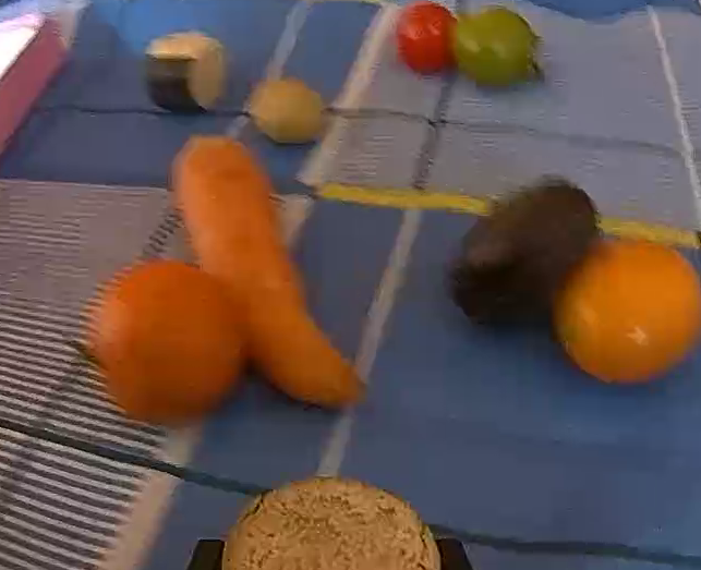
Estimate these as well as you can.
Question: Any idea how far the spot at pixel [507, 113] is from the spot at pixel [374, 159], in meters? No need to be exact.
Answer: About 0.06 meters.

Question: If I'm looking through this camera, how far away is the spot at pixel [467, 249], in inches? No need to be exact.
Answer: About 7 inches.

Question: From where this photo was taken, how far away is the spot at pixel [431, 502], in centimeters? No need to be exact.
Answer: About 14 centimeters.

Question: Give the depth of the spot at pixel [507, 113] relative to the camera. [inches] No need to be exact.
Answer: About 10 inches.

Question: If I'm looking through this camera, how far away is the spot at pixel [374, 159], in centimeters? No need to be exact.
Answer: About 23 centimeters.

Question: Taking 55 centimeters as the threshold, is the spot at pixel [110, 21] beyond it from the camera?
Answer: No.

